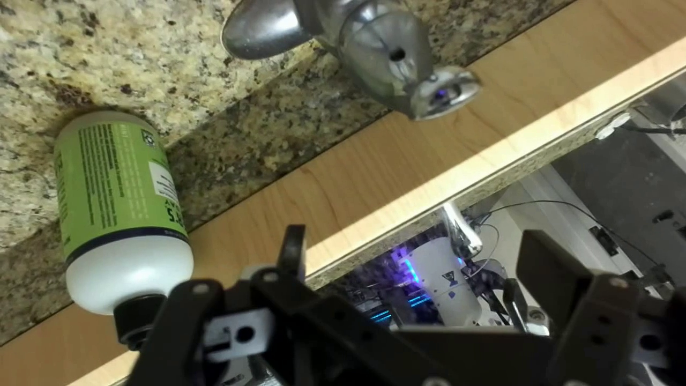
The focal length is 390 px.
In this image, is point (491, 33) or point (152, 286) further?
point (491, 33)

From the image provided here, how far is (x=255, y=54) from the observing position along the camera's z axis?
256 millimetres

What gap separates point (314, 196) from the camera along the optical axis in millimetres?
249

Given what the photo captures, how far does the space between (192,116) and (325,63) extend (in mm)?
105

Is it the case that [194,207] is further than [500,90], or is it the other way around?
[194,207]

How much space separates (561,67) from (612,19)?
4.0cm

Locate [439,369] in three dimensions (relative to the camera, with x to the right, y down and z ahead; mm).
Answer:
(18, 32, 73)

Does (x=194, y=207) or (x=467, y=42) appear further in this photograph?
(x=194, y=207)

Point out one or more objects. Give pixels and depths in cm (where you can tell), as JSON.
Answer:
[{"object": "faucet", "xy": [386, 53], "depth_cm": 18.5}, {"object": "wood-framed mirror", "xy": [343, 177]}]

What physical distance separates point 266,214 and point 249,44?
10.8 centimetres

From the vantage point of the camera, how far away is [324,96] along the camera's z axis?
0.272 m

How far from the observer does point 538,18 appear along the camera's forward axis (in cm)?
24.1

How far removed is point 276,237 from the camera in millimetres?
247

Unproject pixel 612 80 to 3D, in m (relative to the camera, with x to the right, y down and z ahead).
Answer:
(0.148, -0.063, 0.216)

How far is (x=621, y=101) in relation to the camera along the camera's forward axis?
0.223 m

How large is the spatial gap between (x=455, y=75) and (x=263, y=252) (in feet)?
0.551

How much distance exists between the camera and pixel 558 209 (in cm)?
238.7

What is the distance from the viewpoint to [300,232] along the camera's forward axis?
0.145 metres
